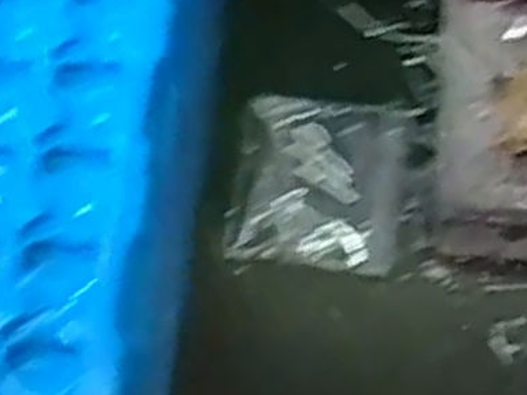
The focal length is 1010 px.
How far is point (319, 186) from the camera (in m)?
0.440
